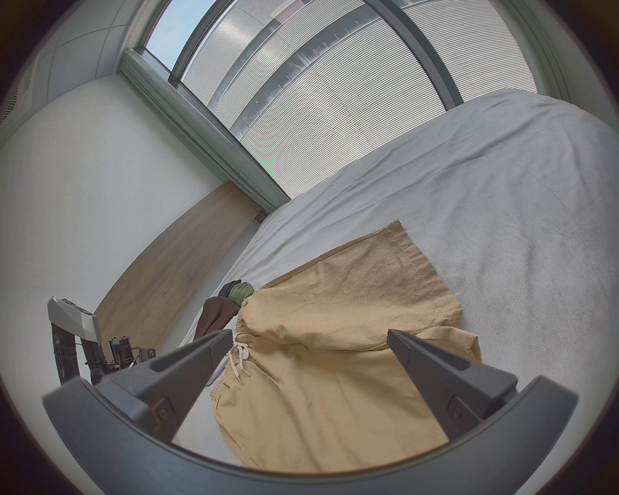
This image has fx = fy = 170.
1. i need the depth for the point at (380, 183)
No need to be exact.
492 mm.
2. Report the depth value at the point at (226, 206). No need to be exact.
1205 mm.
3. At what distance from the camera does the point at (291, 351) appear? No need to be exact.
254 mm.
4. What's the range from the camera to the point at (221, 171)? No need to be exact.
1230 mm.
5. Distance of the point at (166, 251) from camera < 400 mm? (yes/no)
No.
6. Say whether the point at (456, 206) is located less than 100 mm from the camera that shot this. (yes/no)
No.
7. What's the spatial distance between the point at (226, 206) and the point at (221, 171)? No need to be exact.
322 mm.
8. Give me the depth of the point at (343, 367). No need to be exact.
179 mm.
